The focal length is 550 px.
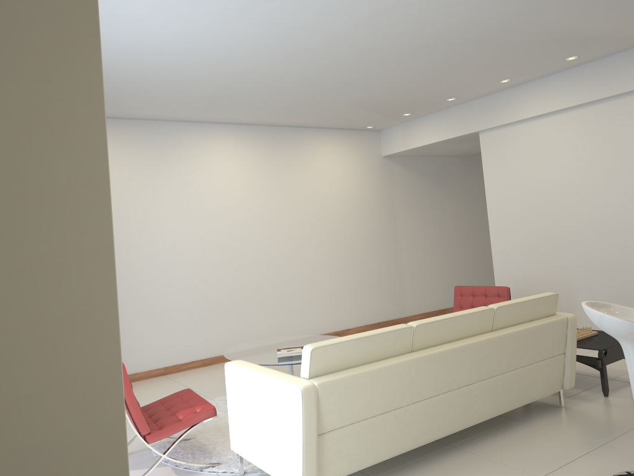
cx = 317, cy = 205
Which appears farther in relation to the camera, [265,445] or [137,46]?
[137,46]

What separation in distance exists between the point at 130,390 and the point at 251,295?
3.96 meters

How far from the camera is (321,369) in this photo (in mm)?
3060

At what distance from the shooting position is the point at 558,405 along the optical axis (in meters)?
4.42

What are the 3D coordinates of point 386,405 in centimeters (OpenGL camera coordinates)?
(41, -118, -324)

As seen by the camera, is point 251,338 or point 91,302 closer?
point 91,302

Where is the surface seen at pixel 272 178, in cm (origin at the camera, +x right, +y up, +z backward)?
(-64, 39, -787)

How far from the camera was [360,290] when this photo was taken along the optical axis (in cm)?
854

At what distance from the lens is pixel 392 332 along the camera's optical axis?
333cm

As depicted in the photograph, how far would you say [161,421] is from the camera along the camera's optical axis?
3811 millimetres

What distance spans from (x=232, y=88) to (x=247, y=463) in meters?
3.75

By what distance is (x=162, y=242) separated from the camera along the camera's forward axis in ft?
22.6

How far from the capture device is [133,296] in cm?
663

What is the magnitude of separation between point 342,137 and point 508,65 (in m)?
3.20

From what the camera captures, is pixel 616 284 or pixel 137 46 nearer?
pixel 137 46

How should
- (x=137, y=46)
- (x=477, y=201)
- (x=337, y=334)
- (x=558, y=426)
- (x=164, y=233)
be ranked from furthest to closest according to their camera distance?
(x=477, y=201) > (x=337, y=334) > (x=164, y=233) > (x=137, y=46) > (x=558, y=426)

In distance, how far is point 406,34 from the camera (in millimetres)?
4745

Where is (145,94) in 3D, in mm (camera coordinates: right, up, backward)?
(-1834, 1185, -5852)

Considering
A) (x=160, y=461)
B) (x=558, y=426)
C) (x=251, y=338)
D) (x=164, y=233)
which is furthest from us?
(x=251, y=338)

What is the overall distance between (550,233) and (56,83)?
6670 millimetres

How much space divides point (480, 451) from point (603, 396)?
1541 mm

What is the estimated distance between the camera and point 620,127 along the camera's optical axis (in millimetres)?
5963

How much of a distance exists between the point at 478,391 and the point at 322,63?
10.7ft
